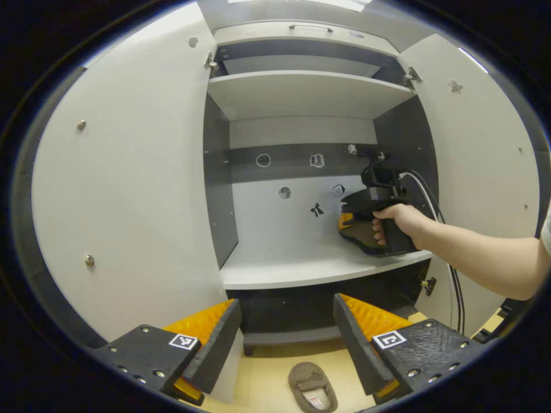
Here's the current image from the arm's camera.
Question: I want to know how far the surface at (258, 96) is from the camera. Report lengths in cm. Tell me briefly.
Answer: The z-distance from the camera to the surface at (258, 96) is 38.0 centimetres.

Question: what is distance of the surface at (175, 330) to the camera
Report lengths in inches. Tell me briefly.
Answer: The estimated depth of the surface at (175, 330) from the camera is 3.0 inches.

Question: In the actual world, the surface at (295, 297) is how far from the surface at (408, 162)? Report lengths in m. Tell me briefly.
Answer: The distance separating the surface at (295, 297) and the surface at (408, 162) is roughly 0.556 metres.

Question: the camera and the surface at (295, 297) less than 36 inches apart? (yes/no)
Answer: Yes

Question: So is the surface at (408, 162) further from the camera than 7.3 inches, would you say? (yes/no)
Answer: Yes

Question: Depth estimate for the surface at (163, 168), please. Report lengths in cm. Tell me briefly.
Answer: Measured from the camera, the surface at (163, 168) is 16.4 centimetres away.

